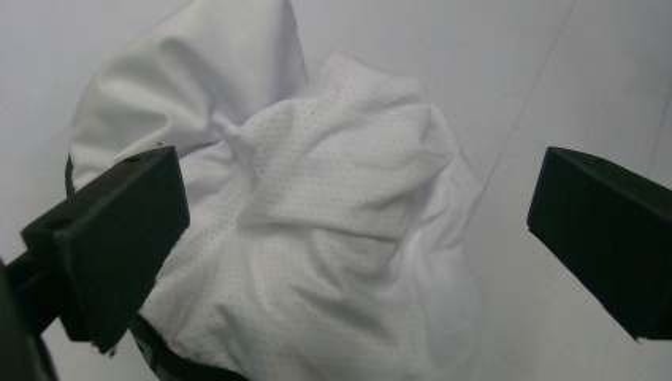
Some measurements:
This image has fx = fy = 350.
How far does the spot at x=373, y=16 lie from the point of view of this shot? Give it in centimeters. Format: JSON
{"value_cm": 23.1}
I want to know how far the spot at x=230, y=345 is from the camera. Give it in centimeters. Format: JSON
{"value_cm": 10.4}
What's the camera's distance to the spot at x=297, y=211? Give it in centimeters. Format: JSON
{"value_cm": 11.5}
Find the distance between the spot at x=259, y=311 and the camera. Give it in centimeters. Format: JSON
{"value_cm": 10.2}
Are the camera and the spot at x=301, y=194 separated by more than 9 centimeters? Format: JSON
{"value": true}
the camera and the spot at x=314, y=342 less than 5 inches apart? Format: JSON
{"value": true}
